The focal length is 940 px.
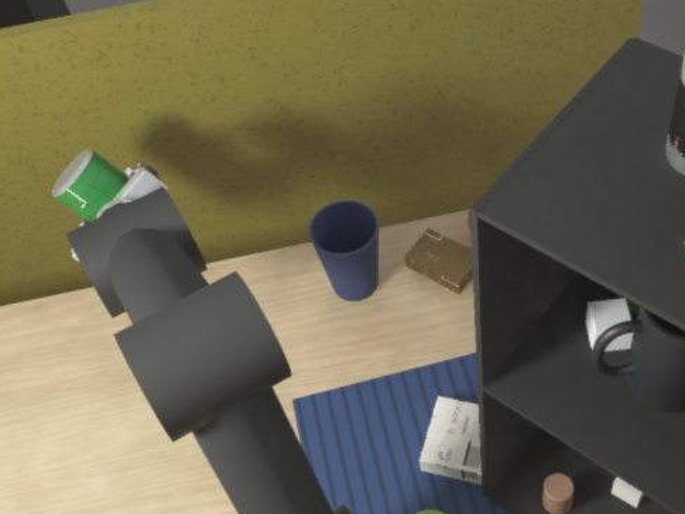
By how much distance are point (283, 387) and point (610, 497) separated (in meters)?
0.394

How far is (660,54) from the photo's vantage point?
2.246ft

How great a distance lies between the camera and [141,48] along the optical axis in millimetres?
1258

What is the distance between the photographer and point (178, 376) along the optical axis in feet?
2.252

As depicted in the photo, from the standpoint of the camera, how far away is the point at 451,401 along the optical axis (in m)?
1.049

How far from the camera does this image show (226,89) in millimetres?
1332

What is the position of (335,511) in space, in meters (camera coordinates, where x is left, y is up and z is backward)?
(0.007, -0.240, -0.884)

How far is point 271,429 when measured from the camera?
2.465ft

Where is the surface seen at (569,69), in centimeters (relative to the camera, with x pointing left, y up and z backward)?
(-34.0, 28.0, -139.8)

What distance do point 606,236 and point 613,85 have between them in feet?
0.455

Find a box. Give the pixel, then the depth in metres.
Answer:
(454, 441), 1.020 metres

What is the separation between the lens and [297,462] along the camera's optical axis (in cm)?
78.1

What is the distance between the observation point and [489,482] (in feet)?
3.213
